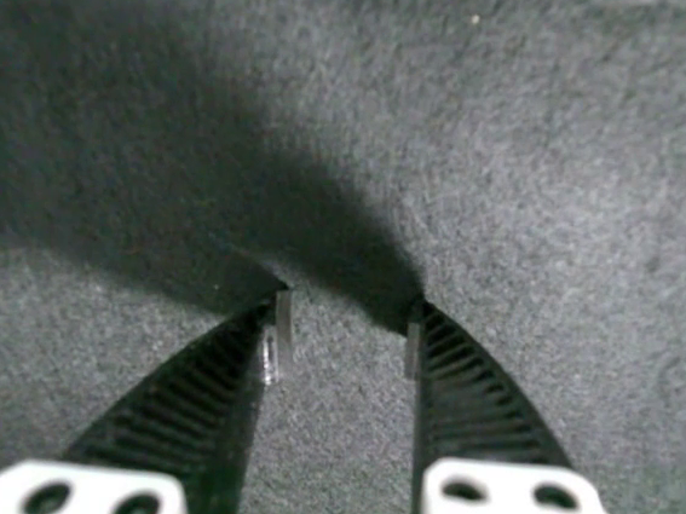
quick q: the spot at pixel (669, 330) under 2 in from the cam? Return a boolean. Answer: False
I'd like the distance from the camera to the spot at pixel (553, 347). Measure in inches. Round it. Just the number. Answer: 5
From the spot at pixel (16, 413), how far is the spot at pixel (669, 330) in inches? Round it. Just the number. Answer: 6
